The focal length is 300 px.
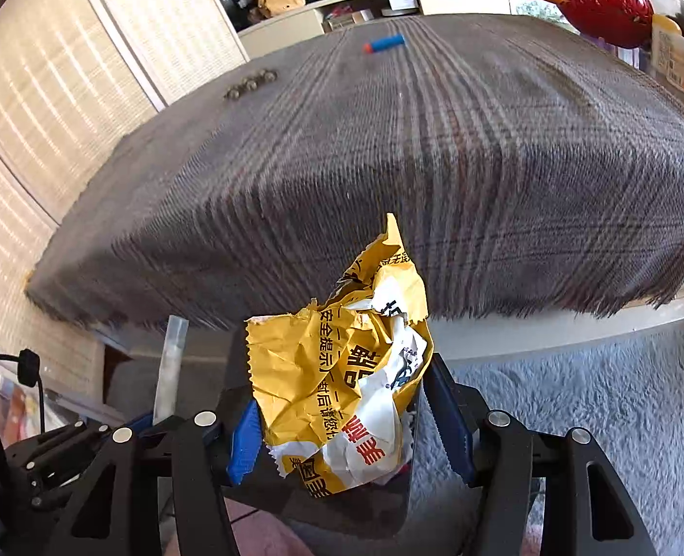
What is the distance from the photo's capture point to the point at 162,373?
151mm

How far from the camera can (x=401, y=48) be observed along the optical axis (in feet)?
0.814

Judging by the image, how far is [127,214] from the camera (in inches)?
8.47

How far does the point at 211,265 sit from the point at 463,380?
1.270 ft

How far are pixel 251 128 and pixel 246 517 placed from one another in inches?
18.66

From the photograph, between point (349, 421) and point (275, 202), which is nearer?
point (349, 421)

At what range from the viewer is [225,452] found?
65 millimetres

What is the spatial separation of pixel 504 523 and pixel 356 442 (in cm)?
5.6

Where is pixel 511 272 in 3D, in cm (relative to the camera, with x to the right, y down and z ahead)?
(11.8, -0.5, 18.5)

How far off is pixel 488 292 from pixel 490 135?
0.421 ft

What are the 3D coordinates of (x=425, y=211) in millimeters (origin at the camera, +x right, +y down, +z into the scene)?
(42, -34, 146)

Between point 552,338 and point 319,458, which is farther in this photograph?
point 552,338

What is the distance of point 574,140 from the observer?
10.4cm

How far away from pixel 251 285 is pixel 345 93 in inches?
6.50

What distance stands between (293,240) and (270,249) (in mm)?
19

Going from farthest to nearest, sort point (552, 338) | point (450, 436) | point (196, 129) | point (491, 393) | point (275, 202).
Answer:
point (491, 393) > point (552, 338) > point (196, 129) > point (275, 202) > point (450, 436)

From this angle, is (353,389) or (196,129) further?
(196,129)

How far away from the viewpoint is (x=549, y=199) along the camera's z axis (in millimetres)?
127

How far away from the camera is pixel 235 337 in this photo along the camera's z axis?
0.294m

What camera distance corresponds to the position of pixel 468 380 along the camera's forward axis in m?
0.409

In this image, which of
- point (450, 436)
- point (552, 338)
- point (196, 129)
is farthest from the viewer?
point (552, 338)

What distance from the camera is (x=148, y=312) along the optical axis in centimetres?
29.0

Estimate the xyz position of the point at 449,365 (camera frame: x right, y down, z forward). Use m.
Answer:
(0.162, 0.132, 0.418)
